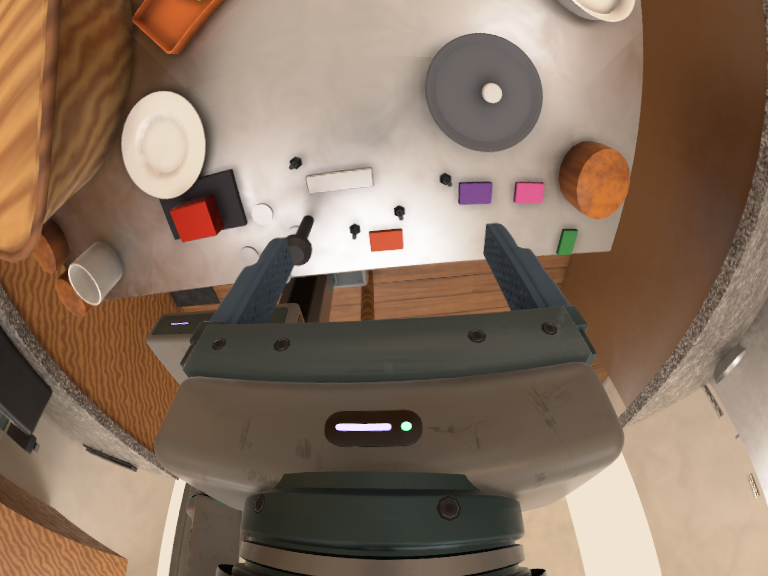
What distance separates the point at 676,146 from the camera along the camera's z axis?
1.953ft

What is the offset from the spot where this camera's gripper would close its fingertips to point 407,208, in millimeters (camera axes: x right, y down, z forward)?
(29, -78, 209)

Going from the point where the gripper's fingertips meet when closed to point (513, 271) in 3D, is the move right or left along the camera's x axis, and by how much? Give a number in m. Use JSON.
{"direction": "right", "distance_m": 0.054}

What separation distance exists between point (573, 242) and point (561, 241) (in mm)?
25

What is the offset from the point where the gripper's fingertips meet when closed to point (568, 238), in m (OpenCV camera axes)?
(0.287, -0.053, 0.233)

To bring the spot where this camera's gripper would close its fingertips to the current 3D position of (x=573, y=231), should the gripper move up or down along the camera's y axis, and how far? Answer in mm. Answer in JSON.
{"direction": "up", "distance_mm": 63}

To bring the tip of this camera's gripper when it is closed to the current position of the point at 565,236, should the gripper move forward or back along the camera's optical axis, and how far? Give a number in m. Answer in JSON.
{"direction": "forward", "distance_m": 0.231}

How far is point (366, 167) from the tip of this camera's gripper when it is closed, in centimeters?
21.0

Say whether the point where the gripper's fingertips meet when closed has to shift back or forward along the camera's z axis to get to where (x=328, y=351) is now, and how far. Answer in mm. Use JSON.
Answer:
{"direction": "back", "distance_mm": 91}

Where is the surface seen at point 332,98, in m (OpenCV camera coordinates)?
(-0.058, -0.213, 0.282)

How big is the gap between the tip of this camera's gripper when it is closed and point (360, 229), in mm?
233

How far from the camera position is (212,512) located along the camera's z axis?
0.262m

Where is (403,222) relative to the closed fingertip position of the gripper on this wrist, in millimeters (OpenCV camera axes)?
(25, -62, 221)

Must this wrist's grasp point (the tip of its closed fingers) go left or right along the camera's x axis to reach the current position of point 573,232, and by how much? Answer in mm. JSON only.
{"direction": "right", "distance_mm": 293}

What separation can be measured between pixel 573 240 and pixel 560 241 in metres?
0.025

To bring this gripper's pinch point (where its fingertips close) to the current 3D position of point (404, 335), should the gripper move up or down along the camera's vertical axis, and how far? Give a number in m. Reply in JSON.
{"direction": "down", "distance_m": 0.036}

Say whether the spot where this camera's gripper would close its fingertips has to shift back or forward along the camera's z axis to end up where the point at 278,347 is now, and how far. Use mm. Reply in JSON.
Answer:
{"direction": "back", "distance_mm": 89}

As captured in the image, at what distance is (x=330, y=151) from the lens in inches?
12.64

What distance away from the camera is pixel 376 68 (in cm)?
26.3

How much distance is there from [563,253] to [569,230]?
0.041m
